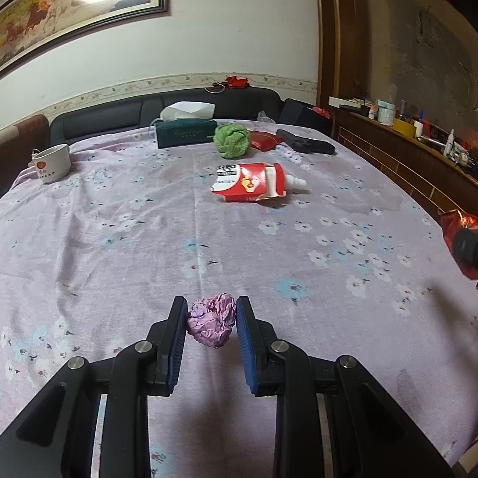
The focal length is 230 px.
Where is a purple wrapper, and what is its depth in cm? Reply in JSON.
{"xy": [212, 317], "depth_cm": 10.3}
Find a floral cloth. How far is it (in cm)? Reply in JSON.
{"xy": [71, 267], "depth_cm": 19.1}
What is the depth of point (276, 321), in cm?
15.4
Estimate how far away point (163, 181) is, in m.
0.333
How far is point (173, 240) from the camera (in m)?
0.225
